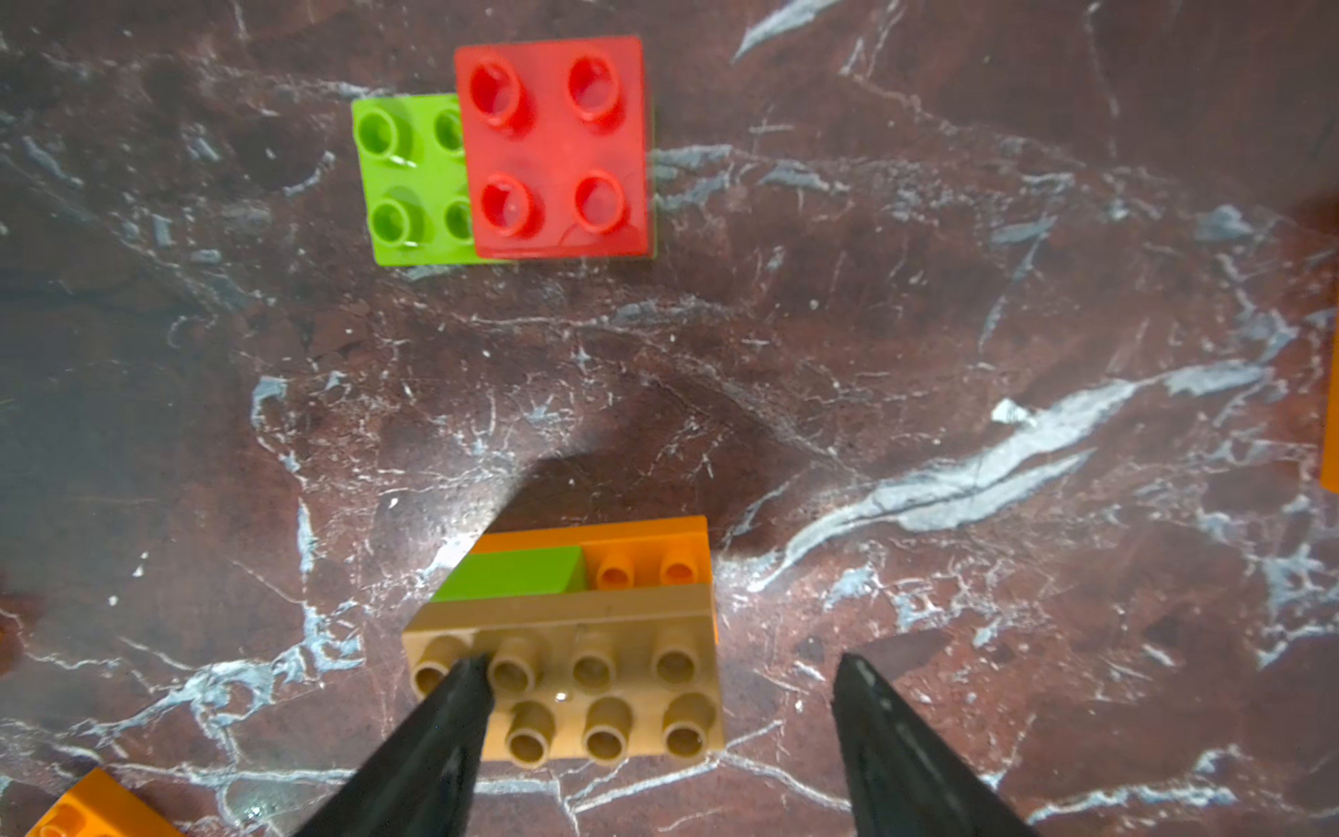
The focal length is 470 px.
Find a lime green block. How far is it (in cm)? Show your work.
Position in the image: (532, 570)
Edges: (446, 579), (584, 568)
Apparent size = √((584 - 446)² + (579 - 568)²) = 138 px
True size ≈ 3.2 cm
Depth = focal length × true size / apparent size = 470 × 3.2 / 138 = 10.9 cm
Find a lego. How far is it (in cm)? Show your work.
Position in the image: (551, 97)
Edges: (467, 156), (646, 145)
Apparent size = √((646 - 467)² + (156 - 145)²) = 179 px
True size ≈ 3.2 cm
Depth = focal length × true size / apparent size = 470 × 3.2 / 179 = 8.4 cm
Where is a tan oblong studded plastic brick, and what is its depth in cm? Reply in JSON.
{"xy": [611, 655], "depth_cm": 9.0}
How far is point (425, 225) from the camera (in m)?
0.104
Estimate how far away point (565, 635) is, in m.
0.092
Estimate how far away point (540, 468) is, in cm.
12.7
